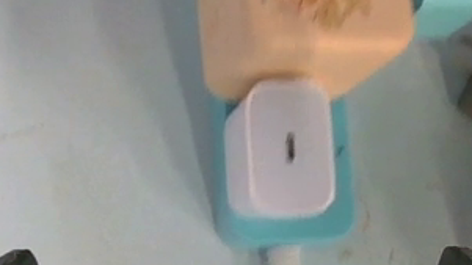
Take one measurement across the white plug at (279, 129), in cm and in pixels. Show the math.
Real span ≈ 4.4 cm
Edge pixels: (279, 79), (279, 218)
Span in pixels = 218 - 79 = 139 px
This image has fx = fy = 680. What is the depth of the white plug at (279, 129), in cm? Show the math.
Distance from the camera = focal length · real span / span in pixels = 680 · 4.4 / 139 = 21.5 cm
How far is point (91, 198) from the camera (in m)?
0.27
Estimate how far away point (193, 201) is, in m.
0.28
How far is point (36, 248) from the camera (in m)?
0.26
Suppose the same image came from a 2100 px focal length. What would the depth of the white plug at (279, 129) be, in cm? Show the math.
Distance from the camera = focal length · real span / span in pixels = 2100 · 4.4 / 139 = 66.5 cm
